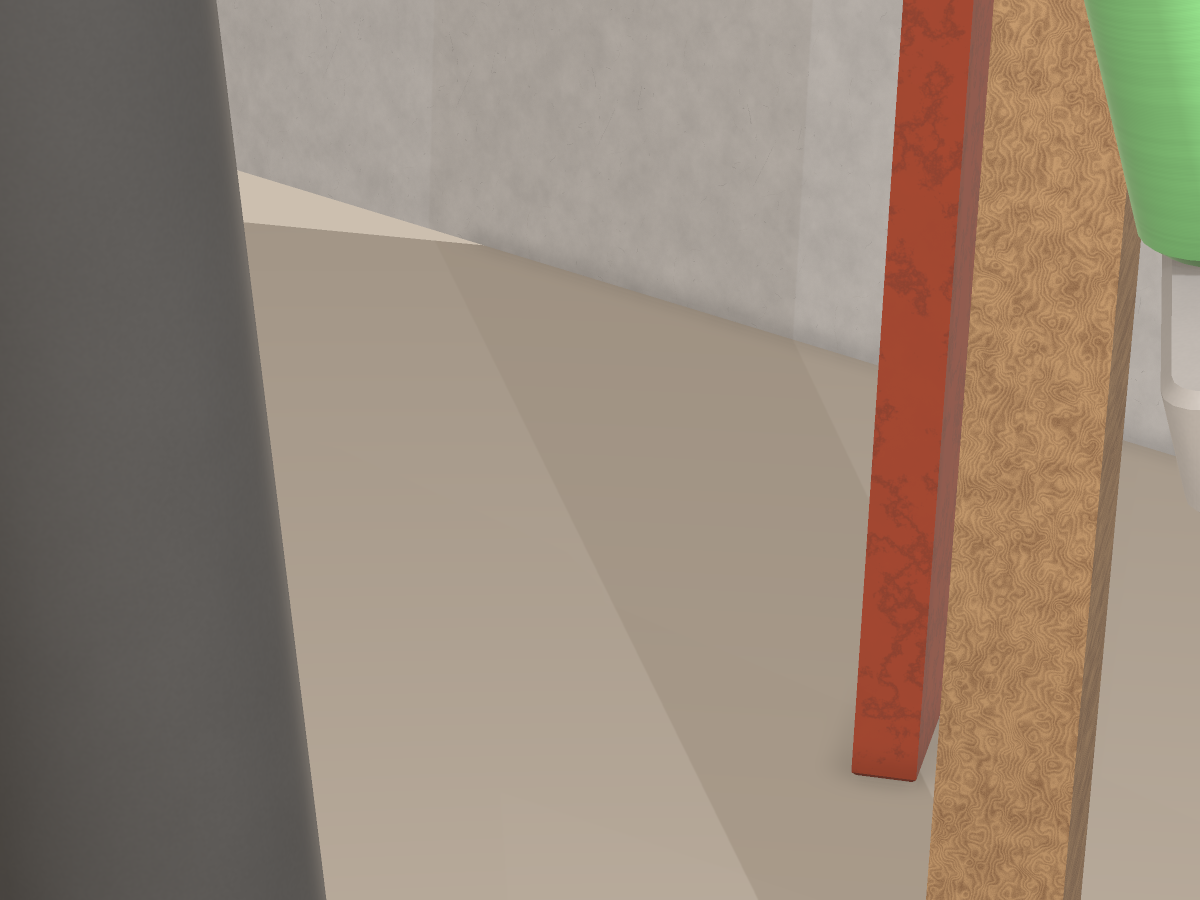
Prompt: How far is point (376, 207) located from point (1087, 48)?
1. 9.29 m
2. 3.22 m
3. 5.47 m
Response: 2

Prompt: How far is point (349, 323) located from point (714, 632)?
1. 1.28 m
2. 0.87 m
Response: 1

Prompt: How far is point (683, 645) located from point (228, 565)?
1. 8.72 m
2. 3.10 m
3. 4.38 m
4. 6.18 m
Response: 2

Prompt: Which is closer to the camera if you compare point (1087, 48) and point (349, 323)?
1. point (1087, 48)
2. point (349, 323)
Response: 1

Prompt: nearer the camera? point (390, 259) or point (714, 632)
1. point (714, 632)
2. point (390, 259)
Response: 1

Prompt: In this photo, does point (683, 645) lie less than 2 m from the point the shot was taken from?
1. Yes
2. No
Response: 2

